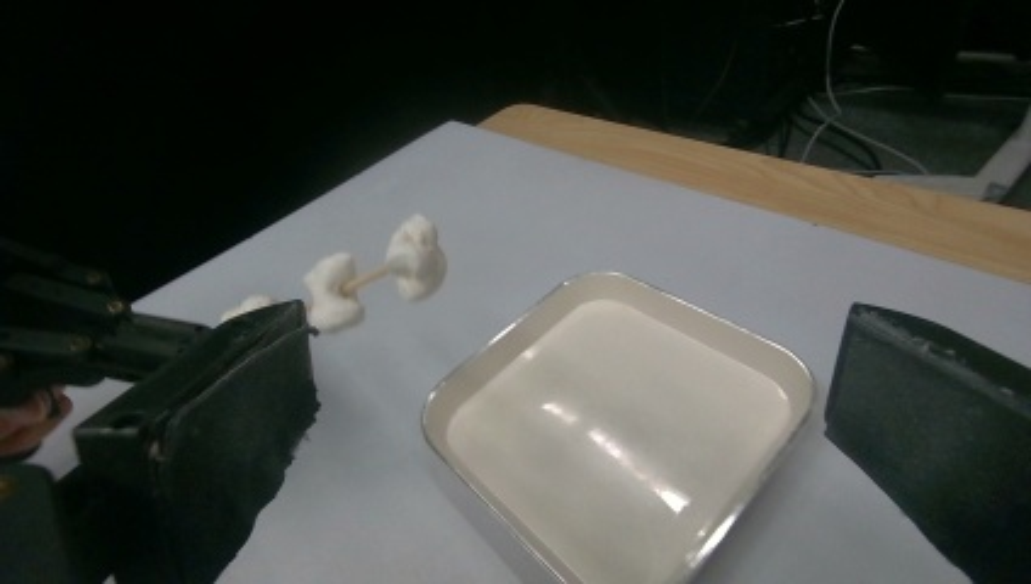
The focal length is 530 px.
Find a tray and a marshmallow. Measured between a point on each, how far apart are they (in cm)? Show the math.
Tray: at (616, 419), depth: about 26.4 cm
Marshmallow: at (417, 261), depth: about 16.3 cm
Gap in the image plane: about 10.9 cm
Depth gap = 26.4 - 16.3 = 10.1 cm
Total distance = sqrt(gap in the image plane^2 + depth gap^2) = sqrt(10.9^2 + 10.1^2) = 14.9 cm
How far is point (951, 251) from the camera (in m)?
0.316
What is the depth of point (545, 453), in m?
0.259
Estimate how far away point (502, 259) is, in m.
0.385
